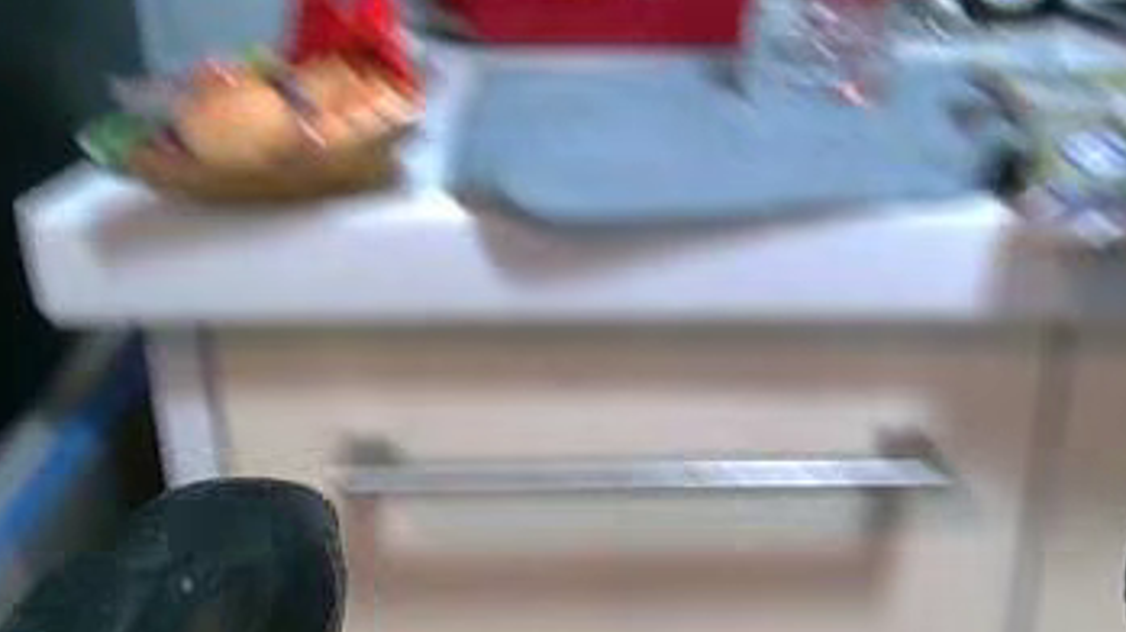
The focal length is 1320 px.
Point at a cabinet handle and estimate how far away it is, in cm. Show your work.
Pixel: (908, 462)
Endpoints: (340, 469), (946, 466)
Size in the image = √((946 - 340)² + (469 - 466)²) = 606 px
Actual size ≈ 22.6 cm
Depth = focal length · actual size / size in the image = 1320 · 22.6 / 606 = 49.2 cm
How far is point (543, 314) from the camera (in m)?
0.46
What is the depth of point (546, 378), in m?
0.47
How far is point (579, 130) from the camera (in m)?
0.48
